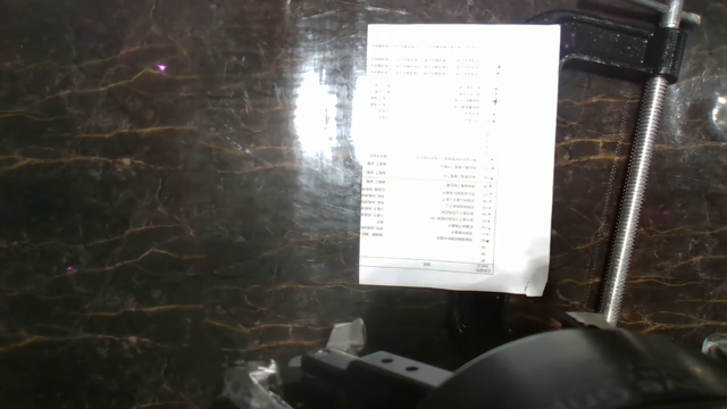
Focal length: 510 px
- Determine whether the paper is narrower than 6 cm.
- No.
- What's the z-distance of the paper from the camera? Answer in a sentence.
- Measured from the camera, the paper is 41.5 cm away.
